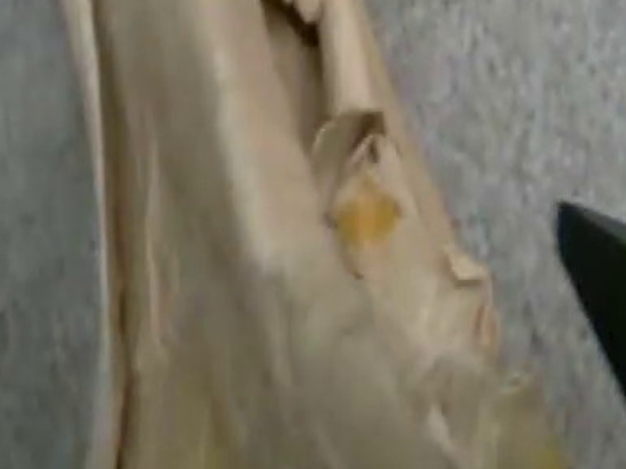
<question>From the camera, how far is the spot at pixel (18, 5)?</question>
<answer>about 16.1 cm</answer>
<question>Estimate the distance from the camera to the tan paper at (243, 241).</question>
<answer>about 9.5 cm</answer>
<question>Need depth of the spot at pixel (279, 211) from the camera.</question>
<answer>about 9.6 cm</answer>
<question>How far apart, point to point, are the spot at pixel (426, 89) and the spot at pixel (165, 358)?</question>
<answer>about 8.1 cm</answer>
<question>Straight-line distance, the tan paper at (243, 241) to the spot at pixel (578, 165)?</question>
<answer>about 9.7 cm</answer>
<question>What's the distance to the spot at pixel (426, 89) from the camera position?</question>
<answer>about 17.0 cm</answer>
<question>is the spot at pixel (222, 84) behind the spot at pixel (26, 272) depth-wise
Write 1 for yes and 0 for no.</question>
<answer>0</answer>
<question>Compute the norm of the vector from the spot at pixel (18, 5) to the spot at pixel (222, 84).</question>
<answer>about 8.4 cm</answer>
